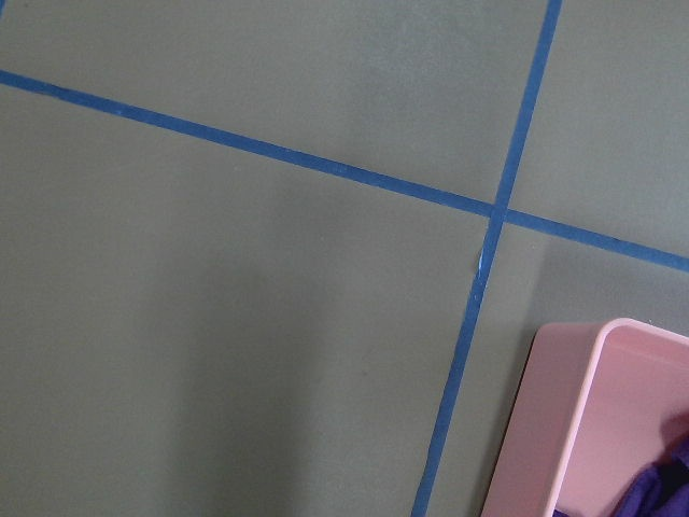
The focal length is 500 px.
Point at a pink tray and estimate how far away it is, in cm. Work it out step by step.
Position in the image: (601, 406)
Opposite edges: (515, 405), (667, 451)
Size in the image = √((667 − 515)² + (451 − 405)²) = 159 px
Real size ≈ 11.7 cm
Depth = focal length × real size / size in the image = 500 × 11.7 / 159 = 36.8 cm
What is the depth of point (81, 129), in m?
0.365
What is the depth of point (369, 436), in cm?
35.5
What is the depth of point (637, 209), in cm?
36.3
